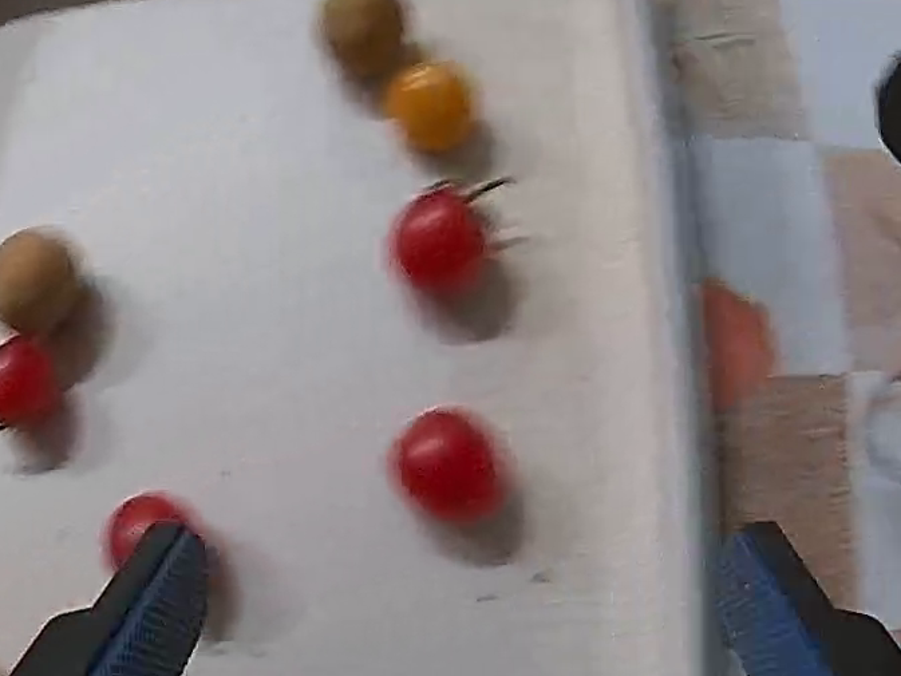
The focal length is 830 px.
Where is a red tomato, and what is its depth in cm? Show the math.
Position in the image: (443, 459)
Opposite edges: (421, 415), (473, 519)
Apparent size = sqrt((473 - 421)**2 + (519 - 415)**2) = 116 px
Actual size ~ 2.3 cm
Depth = focal length * actual size / apparent size = 830 * 2.3 / 116 = 16.5 cm
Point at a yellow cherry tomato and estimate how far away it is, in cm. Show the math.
Position in the image: (429, 97)
Opposite edges: (408, 67), (459, 142)
Apparent size = sqrt((459 - 408)**2 + (142 - 67)**2) = 91 px
Actual size ~ 2.1 cm
Depth = focal length * actual size / apparent size = 830 * 2.1 / 91 = 19.2 cm
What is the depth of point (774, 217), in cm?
19.8
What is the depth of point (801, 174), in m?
0.202
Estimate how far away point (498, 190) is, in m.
0.197
